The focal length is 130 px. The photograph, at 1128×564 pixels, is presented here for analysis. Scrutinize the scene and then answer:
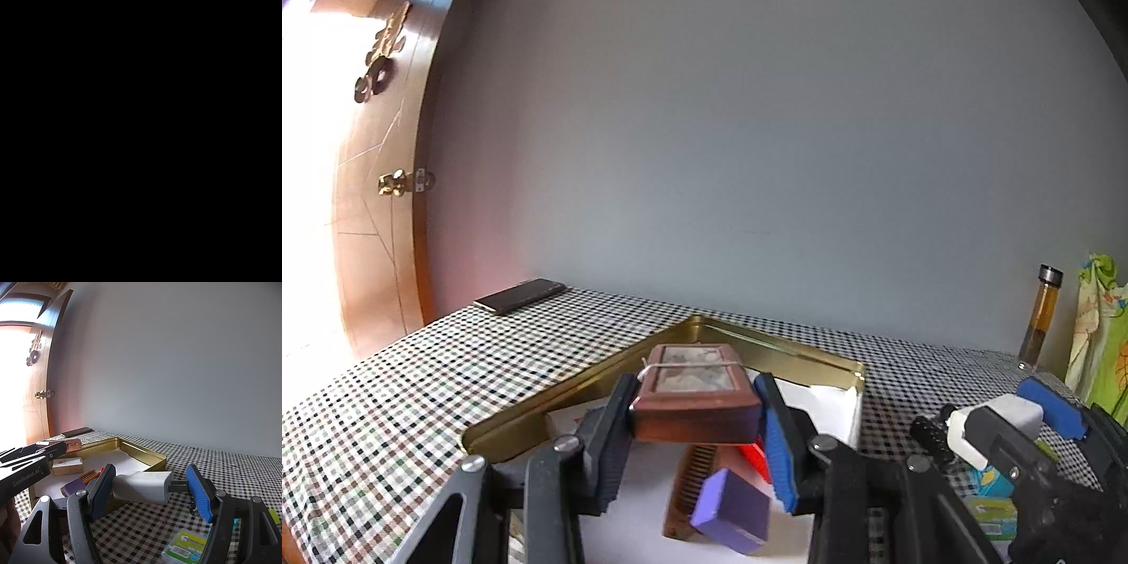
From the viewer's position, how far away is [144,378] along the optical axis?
52.9cm

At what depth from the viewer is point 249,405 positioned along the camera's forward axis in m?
0.359

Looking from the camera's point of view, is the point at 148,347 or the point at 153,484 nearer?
the point at 153,484

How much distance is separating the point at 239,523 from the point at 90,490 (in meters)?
0.235

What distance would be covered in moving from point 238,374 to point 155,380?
1.072 ft

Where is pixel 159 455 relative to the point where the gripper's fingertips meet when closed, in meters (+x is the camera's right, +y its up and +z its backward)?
(0.031, -0.031, -0.169)

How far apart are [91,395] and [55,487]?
1.814 feet

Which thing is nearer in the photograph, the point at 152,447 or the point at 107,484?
the point at 107,484

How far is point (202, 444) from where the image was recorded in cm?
46.4

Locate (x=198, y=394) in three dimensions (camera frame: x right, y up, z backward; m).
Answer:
(0.205, 0.107, -0.443)

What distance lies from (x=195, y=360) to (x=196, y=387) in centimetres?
10.4

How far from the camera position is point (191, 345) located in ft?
1.370

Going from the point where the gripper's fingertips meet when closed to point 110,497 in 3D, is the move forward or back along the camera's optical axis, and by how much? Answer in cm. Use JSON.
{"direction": "forward", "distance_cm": 5.0}

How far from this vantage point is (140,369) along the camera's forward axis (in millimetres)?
529

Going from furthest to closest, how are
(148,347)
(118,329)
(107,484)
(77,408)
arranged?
(77,408) > (118,329) > (148,347) > (107,484)

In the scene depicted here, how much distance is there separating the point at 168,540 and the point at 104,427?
1.972ft

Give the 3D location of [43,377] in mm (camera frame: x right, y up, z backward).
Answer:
(-693, 330, -711)

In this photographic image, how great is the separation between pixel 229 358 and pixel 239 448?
1.117 ft

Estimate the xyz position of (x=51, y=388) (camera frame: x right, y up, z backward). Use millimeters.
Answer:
(-643, 253, -779)

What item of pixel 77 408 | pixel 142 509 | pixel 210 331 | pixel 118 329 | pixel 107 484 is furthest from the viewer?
pixel 77 408

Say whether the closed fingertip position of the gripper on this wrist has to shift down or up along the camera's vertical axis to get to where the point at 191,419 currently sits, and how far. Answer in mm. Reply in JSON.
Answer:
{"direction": "up", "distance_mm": 59}

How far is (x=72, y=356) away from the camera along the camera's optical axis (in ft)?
2.353

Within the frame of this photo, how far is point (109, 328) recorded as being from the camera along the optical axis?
0.565 m

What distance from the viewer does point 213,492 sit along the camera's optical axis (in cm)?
6.3

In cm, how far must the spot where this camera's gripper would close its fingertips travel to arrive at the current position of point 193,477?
4.9

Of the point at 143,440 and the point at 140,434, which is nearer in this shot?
the point at 143,440

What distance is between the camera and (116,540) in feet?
0.416
